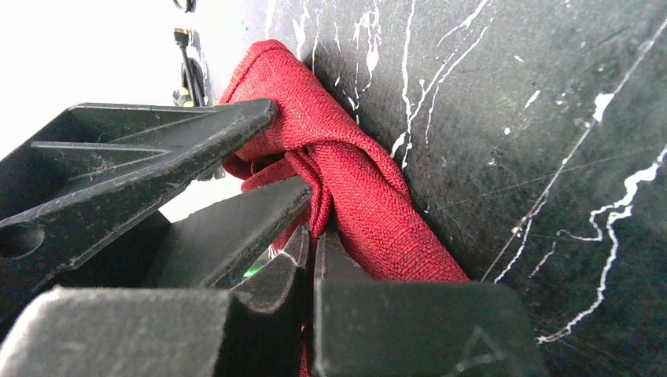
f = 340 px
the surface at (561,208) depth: 7cm.
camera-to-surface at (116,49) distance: 45cm.
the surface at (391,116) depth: 11cm.
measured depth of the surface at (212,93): 34cm.
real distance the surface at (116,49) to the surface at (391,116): 49cm.
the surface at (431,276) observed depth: 9cm.
